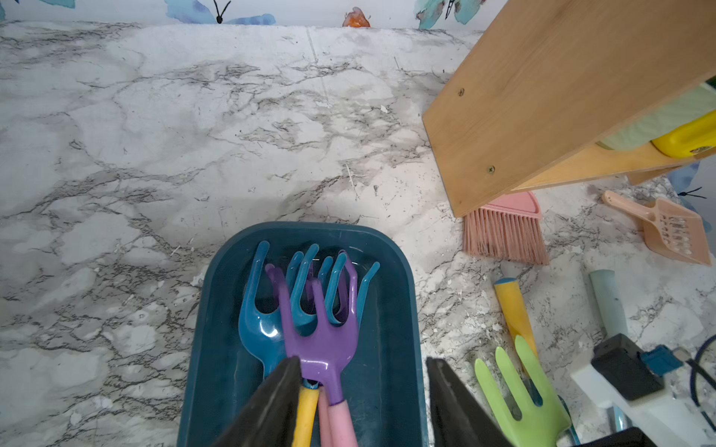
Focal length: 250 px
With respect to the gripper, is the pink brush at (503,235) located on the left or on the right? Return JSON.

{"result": "right"}

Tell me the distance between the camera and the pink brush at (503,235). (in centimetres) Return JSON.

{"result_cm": 33.0}

